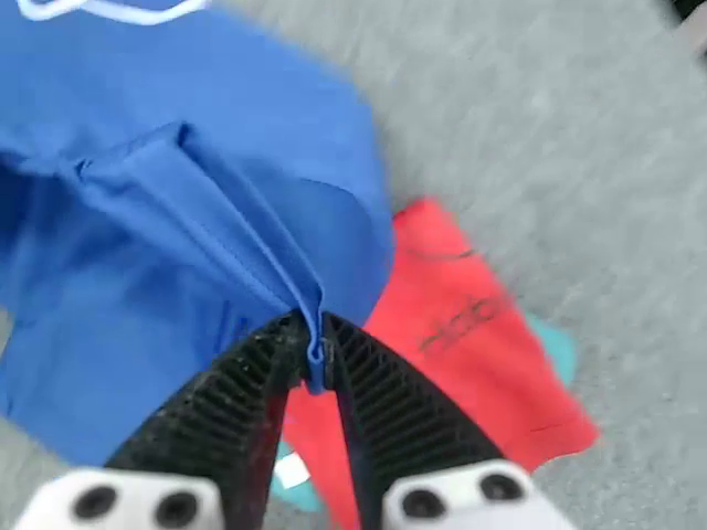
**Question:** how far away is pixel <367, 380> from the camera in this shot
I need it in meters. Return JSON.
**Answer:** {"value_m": 0.107}

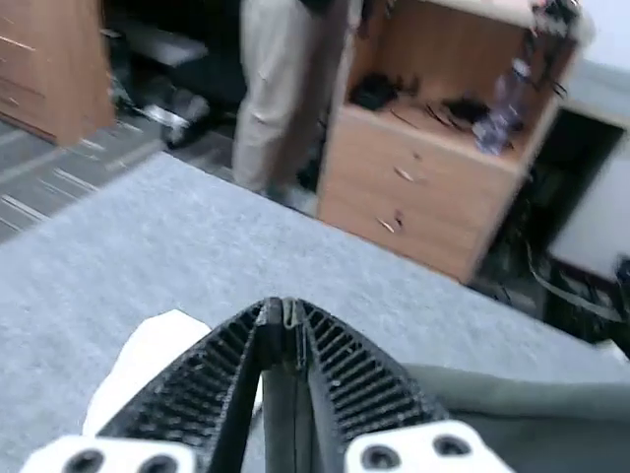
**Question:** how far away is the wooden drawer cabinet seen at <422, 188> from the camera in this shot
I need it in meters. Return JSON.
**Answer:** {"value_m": 1.194}

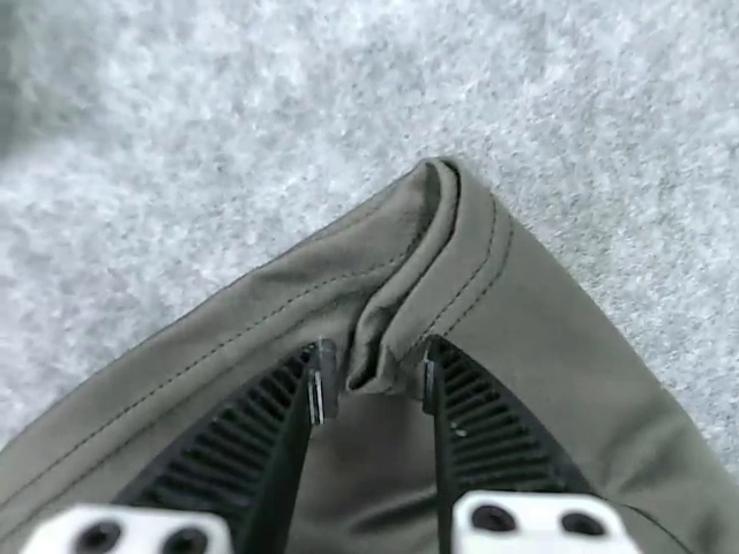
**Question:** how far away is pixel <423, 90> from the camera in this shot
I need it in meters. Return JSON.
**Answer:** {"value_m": 0.123}

